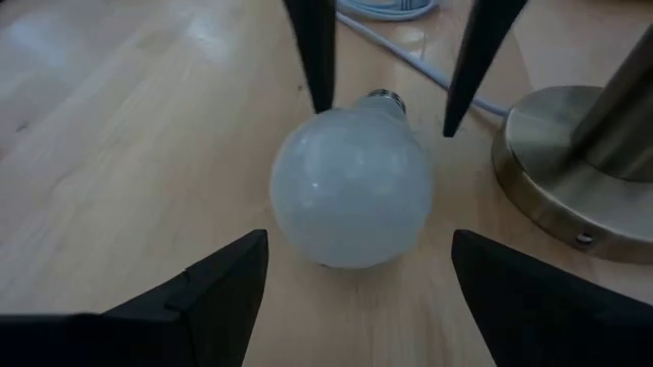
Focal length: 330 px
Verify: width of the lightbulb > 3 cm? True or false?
True
